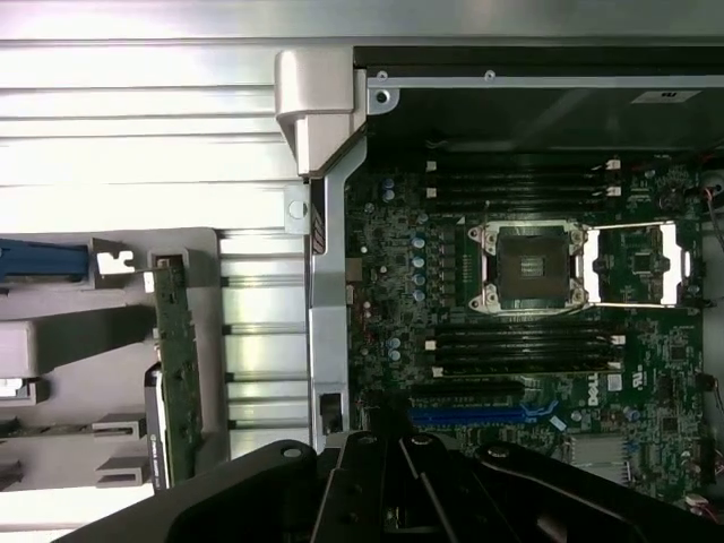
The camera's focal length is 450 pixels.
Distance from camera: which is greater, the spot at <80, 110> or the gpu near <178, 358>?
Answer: the spot at <80, 110>
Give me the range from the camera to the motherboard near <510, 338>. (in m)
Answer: 0.353 m
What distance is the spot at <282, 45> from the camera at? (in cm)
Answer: 36.5 cm
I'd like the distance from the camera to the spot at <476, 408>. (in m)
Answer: 0.354 m
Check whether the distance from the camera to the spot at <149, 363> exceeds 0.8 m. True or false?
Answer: false
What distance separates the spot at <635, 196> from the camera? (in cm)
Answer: 35.6 cm
